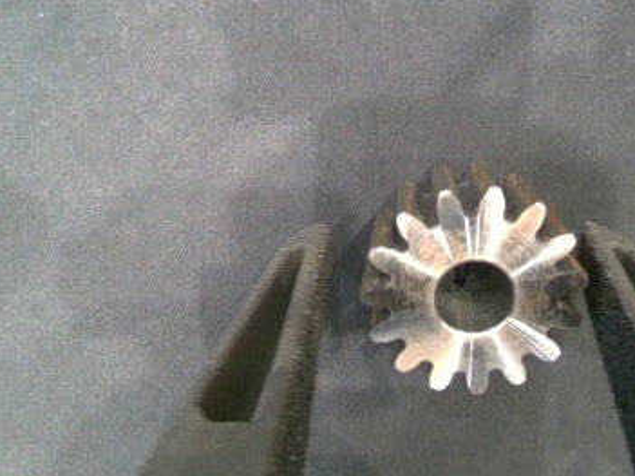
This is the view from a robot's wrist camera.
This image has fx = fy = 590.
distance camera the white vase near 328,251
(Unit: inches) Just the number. not found
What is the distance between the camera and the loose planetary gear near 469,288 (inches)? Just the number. 4.2
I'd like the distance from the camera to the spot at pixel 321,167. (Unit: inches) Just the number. 5.0
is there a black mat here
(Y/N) Y
